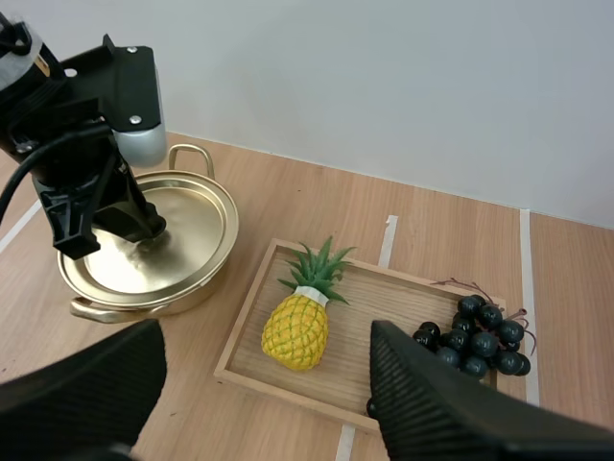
Which of point (x=152, y=269) and point (x=233, y=301) is the camera farther from? Return JSON.
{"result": "point (x=233, y=301)"}

Would point (x=511, y=278) be farther from the viewpoint than point (x=470, y=39)? Return JSON.
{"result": true}

For this image, determine the depth of point (x=134, y=60). Report lengths in centimetres. Roughly is fine. Return JSON.
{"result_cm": 27}

